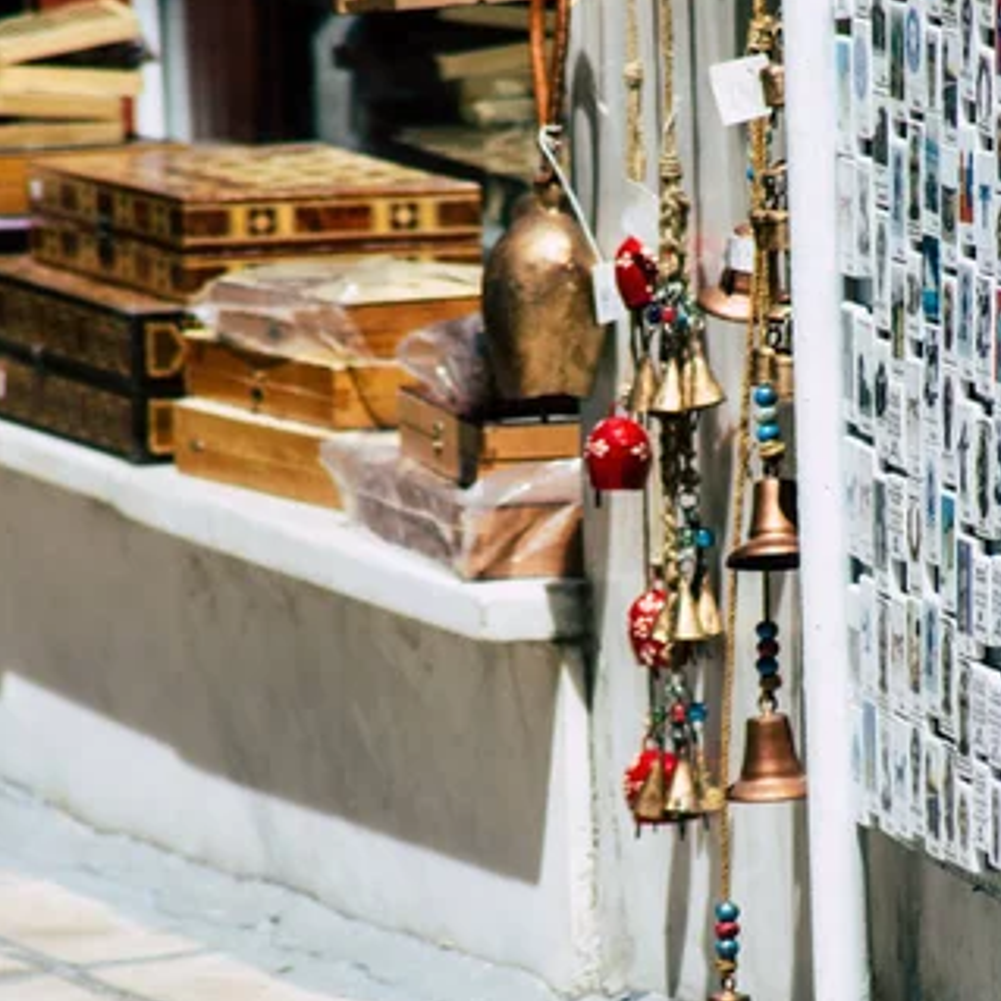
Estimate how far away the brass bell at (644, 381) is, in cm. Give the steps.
Endpoints: (649, 355), (637, 414)
True size ≈ 9.3 cm
Size in pixels = √((649 − 637)² + (414 − 355)²) = 60 px
Focal length ≈ 7430 px
Distance from the camera = focal length × true size ÷ size in pixels = 7430 × 9.3 ÷ 60 = 1151.7 cm
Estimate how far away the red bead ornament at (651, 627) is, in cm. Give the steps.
Endpoints: (649, 587), (651, 669)
True size ≈ 12.7 cm
Size in pixels = √((651 − 649)² + (669 − 587)²) = 82 px
Distance from the camera = focal length × true size ÷ size in pixels = 7430 × 12.7 ÷ 82 = 1150.7 cm
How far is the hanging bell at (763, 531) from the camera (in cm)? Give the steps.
Endpoints: (762, 476), (762, 572)
True size ≈ 14.3 cm
Size in pixels = 572 − 476 = 96 px
Distance from the camera = focal length × true size ÷ size in pixels = 7430 × 14.3 ÷ 96 = 1106.8 cm
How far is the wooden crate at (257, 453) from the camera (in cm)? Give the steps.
Endpoints: (171, 444), (337, 485)
True size ≈ 33.3 cm
Size in pixels = √((337 − 171)² + (485 − 444)²) = 171 px
Distance from the camera = focal length × true size ÷ size in pixels = 7430 × 33.3 ÷ 171 = 1446.9 cm
